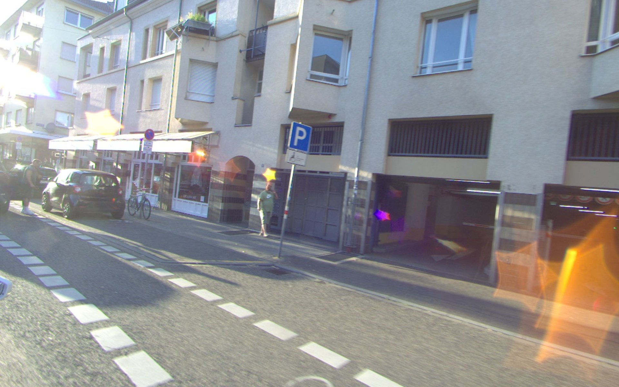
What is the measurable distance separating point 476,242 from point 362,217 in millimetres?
9691

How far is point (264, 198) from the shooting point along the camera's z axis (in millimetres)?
10612

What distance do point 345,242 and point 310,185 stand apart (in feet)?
11.3

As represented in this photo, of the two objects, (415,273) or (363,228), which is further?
(363,228)

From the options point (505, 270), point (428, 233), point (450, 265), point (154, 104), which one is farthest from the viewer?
point (154, 104)

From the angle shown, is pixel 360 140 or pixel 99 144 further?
pixel 99 144

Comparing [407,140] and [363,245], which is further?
[407,140]

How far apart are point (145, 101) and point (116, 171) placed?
436 cm

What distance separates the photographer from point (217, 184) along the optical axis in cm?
1313

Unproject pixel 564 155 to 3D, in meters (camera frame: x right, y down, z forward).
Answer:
(5.27, -0.93, 6.61)

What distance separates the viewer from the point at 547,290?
7221 mm

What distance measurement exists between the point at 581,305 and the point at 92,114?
25932mm

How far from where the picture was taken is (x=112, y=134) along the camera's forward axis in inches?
770

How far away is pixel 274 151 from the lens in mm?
11378

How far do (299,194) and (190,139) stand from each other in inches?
183

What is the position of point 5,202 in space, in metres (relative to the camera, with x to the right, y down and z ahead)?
(-9.24, 0.02, 9.62)

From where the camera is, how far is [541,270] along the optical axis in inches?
319

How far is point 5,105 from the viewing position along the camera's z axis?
35292 millimetres

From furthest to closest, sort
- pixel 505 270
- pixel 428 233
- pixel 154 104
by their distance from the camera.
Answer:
pixel 154 104
pixel 428 233
pixel 505 270

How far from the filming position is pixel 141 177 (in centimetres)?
1750

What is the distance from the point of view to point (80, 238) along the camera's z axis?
24.5ft

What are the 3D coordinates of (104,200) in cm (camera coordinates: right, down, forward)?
(-683, -7, 1054)

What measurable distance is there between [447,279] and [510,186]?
2.44 meters
